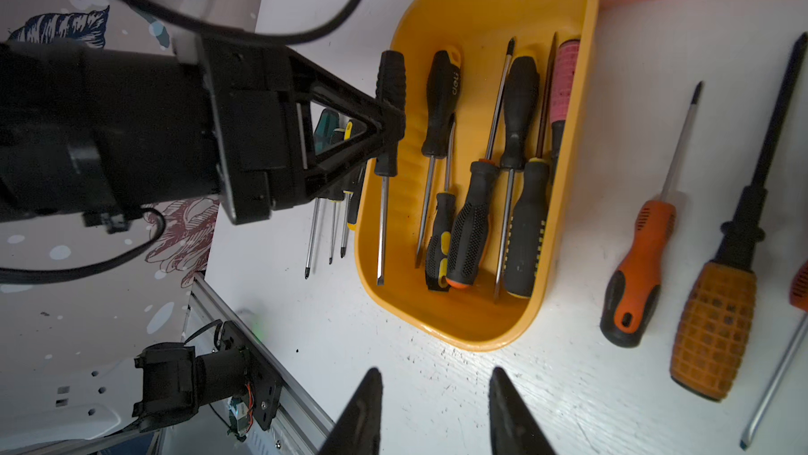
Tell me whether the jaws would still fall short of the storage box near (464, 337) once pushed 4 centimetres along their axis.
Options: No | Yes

Yes

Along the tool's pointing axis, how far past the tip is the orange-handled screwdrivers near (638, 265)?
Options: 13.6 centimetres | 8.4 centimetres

8.4 centimetres

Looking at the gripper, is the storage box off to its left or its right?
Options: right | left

right

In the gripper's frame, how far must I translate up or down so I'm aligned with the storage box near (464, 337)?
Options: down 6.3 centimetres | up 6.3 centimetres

down 6.3 centimetres

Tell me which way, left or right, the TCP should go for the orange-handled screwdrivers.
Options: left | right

right

